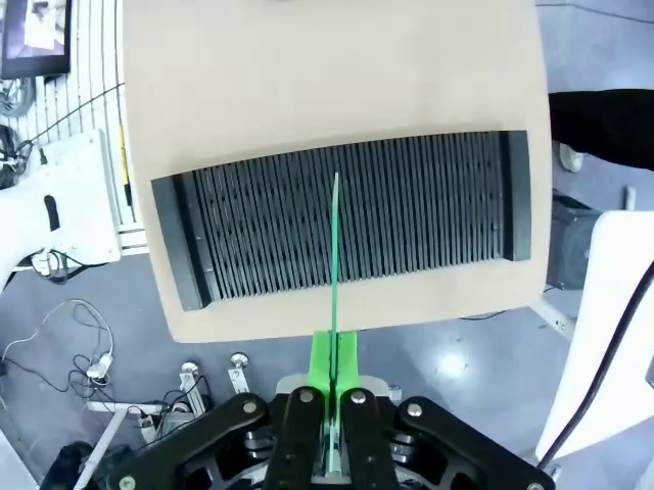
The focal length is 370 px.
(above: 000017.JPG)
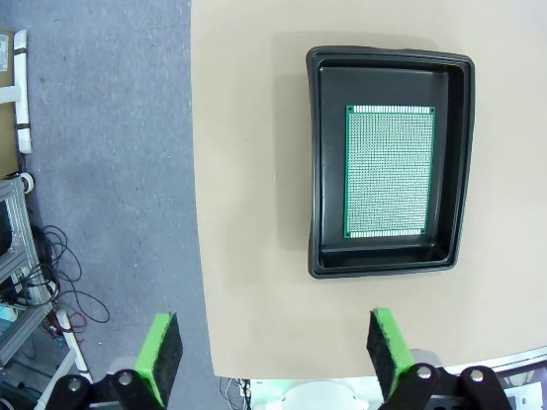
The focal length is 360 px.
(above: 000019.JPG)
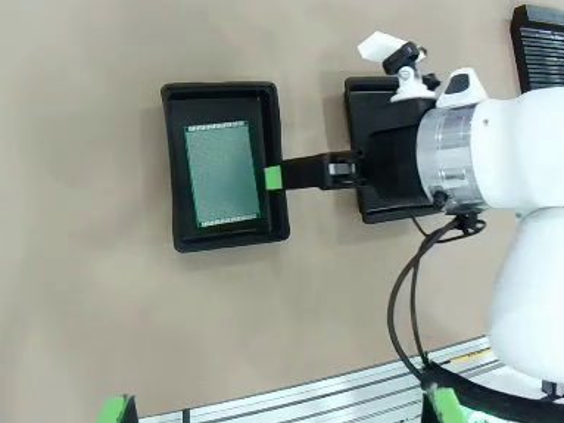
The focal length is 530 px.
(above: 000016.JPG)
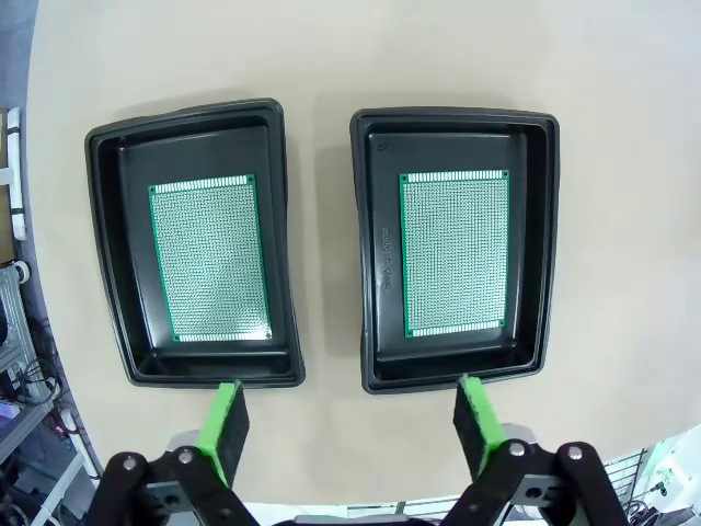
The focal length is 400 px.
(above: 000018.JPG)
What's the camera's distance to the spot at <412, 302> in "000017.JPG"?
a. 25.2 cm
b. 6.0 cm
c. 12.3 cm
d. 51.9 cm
d.

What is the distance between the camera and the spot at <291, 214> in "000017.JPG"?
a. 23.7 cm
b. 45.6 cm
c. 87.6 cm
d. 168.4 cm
b.

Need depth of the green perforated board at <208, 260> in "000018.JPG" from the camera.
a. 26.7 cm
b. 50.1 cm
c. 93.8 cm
a.

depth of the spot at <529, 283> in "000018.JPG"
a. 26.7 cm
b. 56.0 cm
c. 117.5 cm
a.

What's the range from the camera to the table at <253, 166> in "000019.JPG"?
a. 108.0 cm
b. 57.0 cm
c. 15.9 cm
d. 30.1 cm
d.

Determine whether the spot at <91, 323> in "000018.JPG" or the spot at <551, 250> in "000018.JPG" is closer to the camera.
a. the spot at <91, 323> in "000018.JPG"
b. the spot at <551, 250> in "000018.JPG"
b.

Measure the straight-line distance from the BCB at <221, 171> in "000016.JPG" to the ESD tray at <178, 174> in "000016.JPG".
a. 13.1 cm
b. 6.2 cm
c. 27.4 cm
b.

